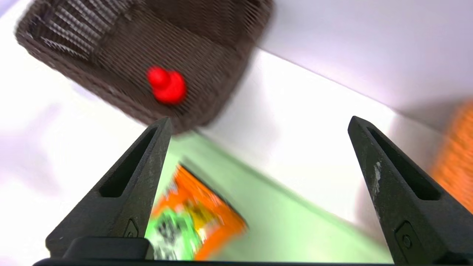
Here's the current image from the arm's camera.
Q1. need width of the red rubber duck
A1. Approximately 5.1 cm

